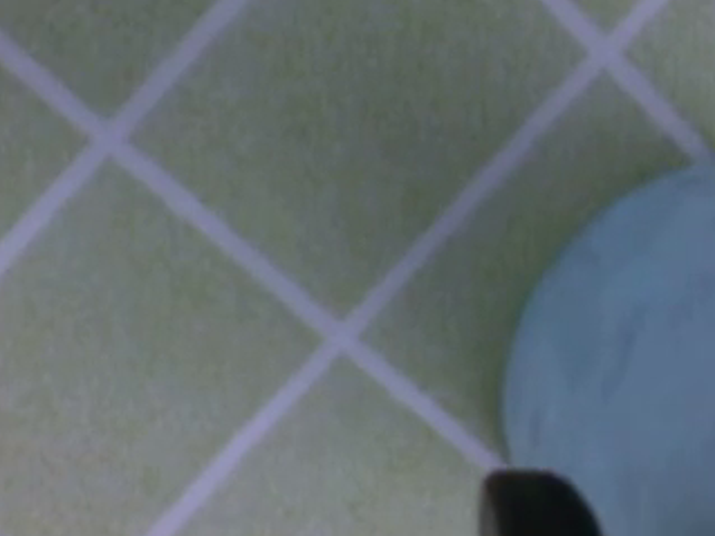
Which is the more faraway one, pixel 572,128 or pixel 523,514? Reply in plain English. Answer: Pixel 572,128, by depth.
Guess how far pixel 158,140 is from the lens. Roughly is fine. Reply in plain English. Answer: I'd estimate 0.16 m.
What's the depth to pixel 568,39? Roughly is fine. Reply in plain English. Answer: Looks like 0.17 m.
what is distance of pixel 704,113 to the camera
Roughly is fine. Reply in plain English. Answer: Around 0.18 m.
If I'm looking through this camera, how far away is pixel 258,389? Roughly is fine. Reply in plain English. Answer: 0.17 m or so.
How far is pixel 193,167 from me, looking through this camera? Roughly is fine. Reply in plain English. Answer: Around 0.16 m.
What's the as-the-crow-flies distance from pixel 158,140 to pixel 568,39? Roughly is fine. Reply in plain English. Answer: Straight line: 0.05 m.
